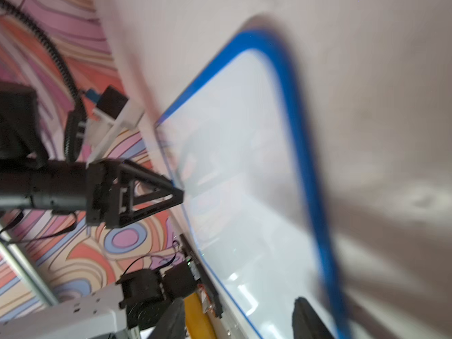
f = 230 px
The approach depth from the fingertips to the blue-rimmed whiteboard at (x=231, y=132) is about 5.5cm.
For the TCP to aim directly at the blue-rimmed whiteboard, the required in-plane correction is 0.7cm to the left and 5.6cm up.
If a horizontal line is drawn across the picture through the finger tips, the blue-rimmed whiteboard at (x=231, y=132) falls above it.
